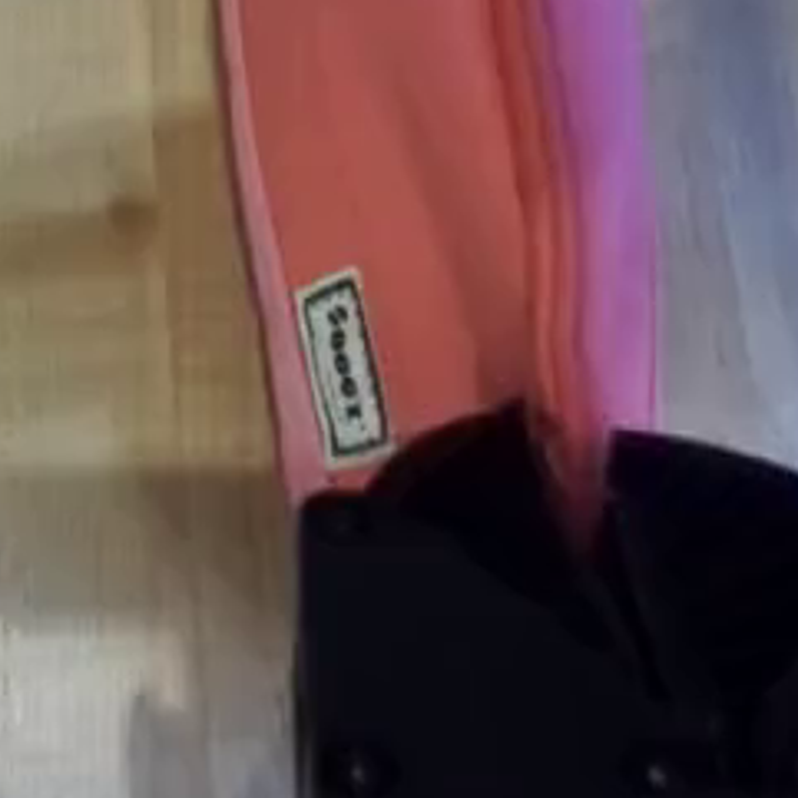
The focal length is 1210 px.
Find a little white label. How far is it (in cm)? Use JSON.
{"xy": [332, 299], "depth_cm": 23.0}
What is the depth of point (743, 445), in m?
0.284
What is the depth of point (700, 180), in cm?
29.6
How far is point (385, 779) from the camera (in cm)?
11.1
